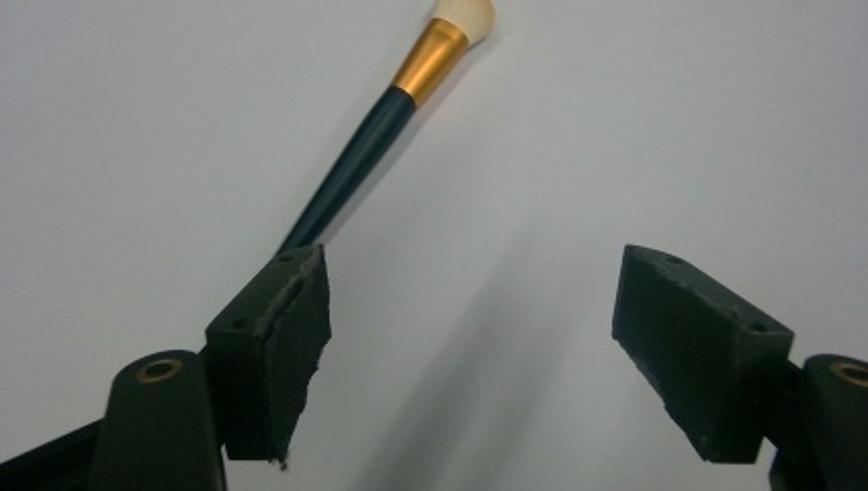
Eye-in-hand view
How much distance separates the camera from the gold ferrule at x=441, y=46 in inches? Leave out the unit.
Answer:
8
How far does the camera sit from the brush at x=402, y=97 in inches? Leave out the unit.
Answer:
8
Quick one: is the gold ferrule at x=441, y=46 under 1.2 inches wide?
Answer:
Yes
